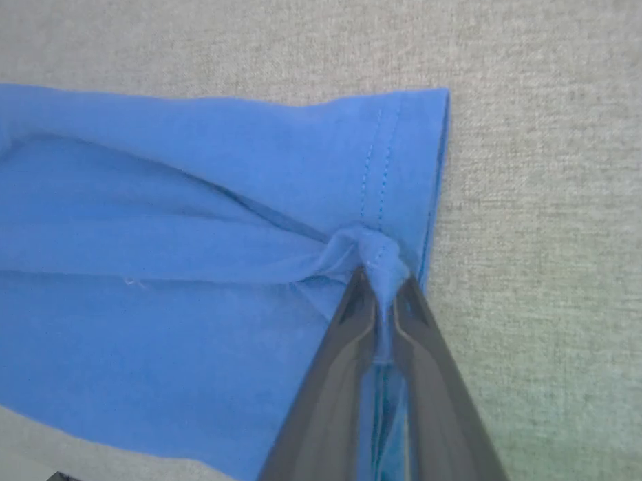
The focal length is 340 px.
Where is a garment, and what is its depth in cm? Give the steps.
Location: (158, 227)
Endpoints: (184, 457), (189, 100)
Apparent size = sqrt((189 - 184)^2 + (457 - 100)^2) = 357 px
Real size ≈ 13.3 cm
Distance = focal length * real size / apparent size = 340 * 13.3 / 357 = 12.7 cm
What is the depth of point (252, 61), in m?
0.118
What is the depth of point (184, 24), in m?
0.128
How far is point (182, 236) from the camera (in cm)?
11.8
